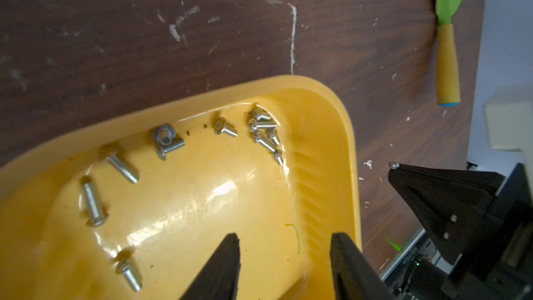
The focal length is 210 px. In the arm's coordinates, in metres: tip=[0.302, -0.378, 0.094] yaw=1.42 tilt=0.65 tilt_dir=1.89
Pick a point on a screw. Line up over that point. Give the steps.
Screw: at (98, 216)
Spot straight below the gripper: (226, 180)
Error right in the picture ≈ -0.074 m
Error up in the picture ≈ 0.000 m
Picture right, in the arm's axes = (cos(yaw), sin(yaw)) = (cos(1.42), sin(1.42)) = (0.150, 0.989)
Picture up, in the arm's axes = (-sin(yaw), cos(yaw)) = (-0.989, 0.150)
Move = error right × picture right + error up × picture up = -0.074 × (0.150, 0.989) + 0.000 × (-0.989, 0.150) = (-0.011, -0.073) m
Goal = tip + move = (0.302, -0.378) + (-0.011, -0.073) = (0.291, -0.451) m
Length of the move = √((-0.011)² + (-0.073)²) = 0.074 m
Lined up to begin with (within 0.02 m)? 0.074 ≥ 0.02, so no
